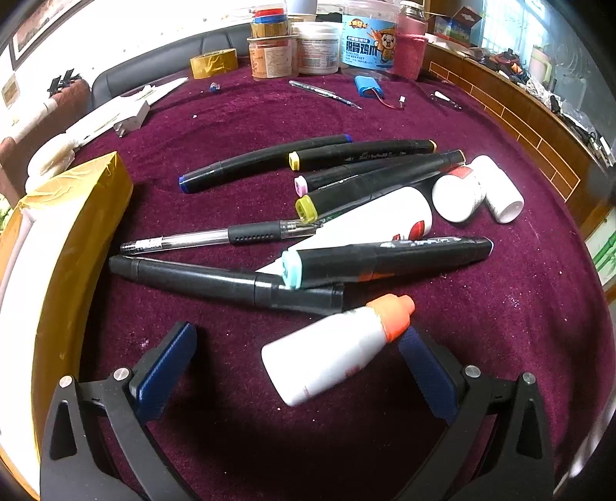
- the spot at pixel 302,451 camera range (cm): 7.9
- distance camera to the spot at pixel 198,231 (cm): 14.7
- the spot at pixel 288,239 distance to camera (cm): 14.0
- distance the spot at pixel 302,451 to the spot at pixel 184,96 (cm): 46.3
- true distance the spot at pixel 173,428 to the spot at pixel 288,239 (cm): 12.4
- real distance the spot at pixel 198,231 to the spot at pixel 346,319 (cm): 10.8
